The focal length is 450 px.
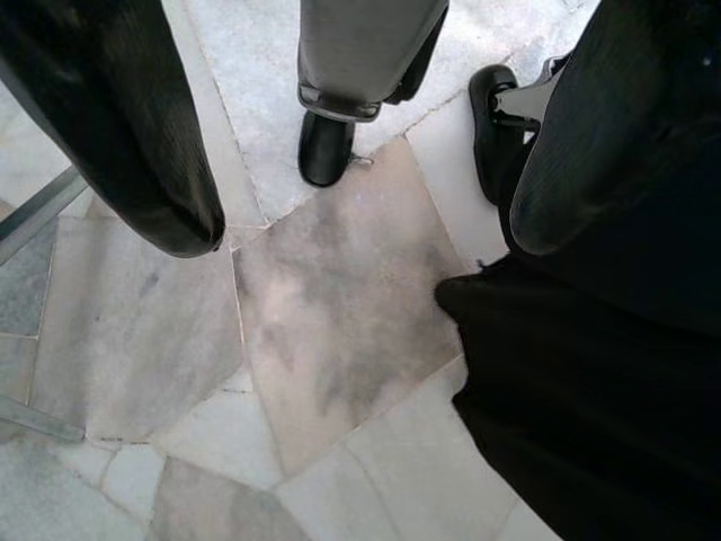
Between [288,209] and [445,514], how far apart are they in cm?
51.7

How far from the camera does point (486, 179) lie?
617 millimetres

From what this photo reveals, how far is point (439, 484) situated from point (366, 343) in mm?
247

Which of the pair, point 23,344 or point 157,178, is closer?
point 157,178

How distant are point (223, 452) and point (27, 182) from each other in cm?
46.4

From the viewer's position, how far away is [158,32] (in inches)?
2.62

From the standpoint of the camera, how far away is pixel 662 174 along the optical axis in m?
0.066

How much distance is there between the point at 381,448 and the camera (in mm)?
664

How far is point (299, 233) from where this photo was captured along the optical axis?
0.629 m

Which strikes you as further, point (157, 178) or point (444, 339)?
point (444, 339)

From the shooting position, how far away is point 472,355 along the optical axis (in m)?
0.575

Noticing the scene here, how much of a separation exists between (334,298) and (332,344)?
0.068 meters

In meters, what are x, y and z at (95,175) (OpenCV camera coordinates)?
(-0.038, -0.015, 0.063)

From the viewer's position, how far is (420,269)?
2.122 feet

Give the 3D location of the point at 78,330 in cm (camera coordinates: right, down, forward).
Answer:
(-39.5, 7.0, 61.8)

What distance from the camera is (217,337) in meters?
0.633

